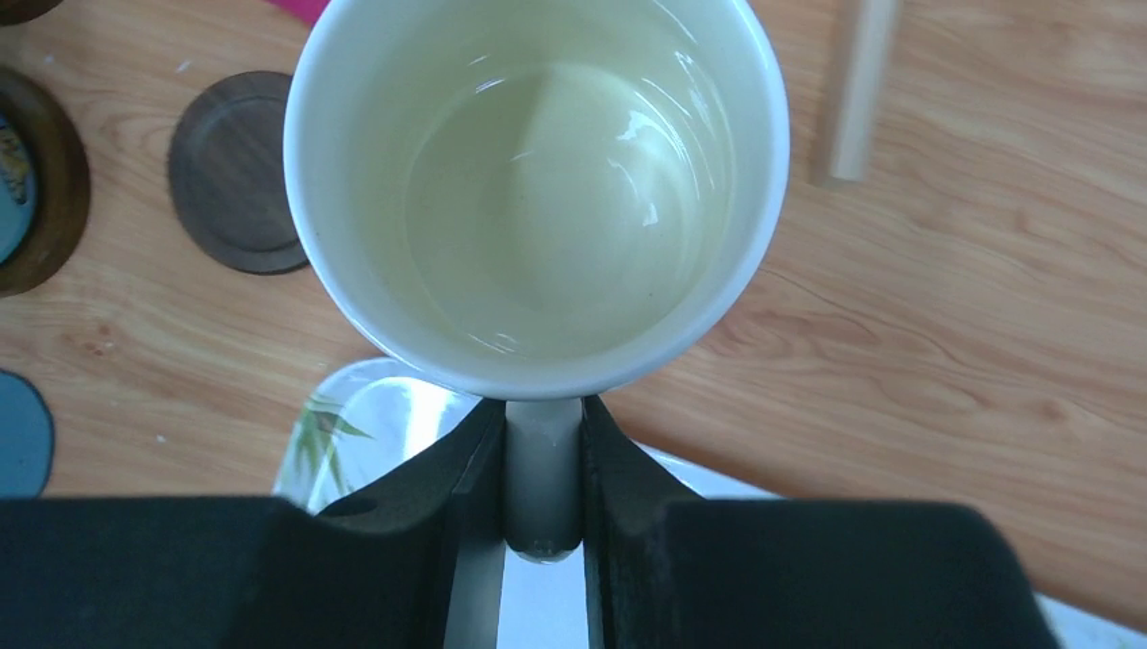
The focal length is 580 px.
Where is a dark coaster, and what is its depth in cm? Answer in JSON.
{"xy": [225, 158], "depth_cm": 26.0}
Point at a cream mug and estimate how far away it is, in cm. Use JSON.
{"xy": [536, 142], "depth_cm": 13.5}
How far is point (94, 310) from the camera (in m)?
0.275
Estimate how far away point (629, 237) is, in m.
0.135
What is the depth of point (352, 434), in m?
0.265
